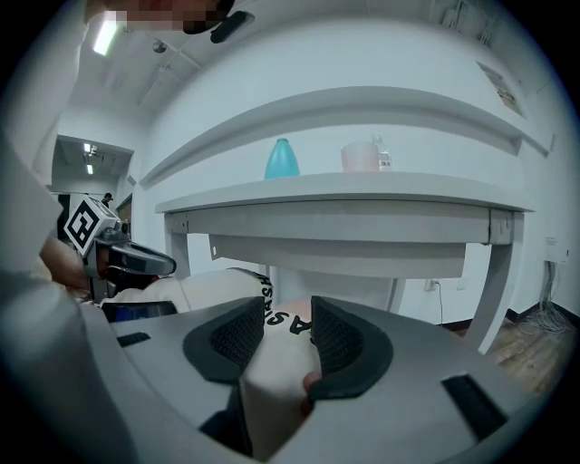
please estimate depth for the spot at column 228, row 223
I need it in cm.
21.7 cm from the camera.

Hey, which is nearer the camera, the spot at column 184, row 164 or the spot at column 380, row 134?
The spot at column 380, row 134 is nearer.

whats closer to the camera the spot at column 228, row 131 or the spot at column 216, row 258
Looks like the spot at column 216, row 258.

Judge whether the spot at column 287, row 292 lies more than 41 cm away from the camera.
yes

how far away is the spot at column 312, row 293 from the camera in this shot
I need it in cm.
Around 80.0 cm.

